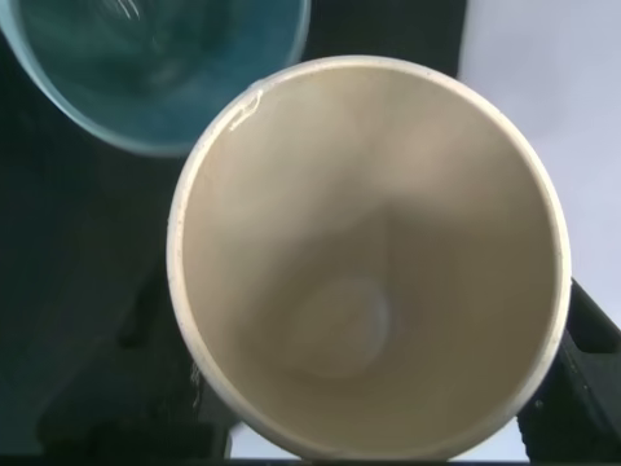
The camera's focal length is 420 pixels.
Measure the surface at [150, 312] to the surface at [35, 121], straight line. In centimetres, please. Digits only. 14.1
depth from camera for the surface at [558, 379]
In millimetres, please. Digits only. 75
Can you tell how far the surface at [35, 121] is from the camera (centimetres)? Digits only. 17.9
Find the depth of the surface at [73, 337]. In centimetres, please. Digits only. 24.0
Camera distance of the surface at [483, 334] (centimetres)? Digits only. 9.0
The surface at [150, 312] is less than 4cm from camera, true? No
